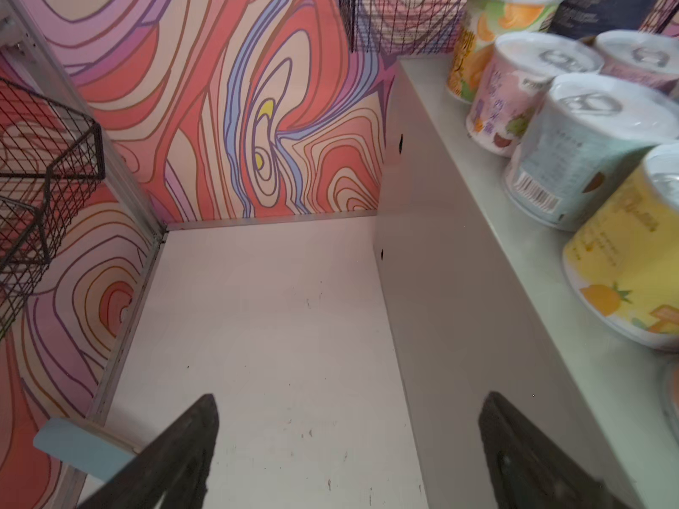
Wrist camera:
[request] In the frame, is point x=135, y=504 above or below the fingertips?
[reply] below
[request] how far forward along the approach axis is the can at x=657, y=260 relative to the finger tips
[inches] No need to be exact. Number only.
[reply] 2
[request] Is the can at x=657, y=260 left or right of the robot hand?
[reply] right
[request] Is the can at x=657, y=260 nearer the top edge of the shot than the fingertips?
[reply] yes
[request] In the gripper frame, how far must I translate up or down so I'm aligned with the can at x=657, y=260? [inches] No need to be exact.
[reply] up by 1
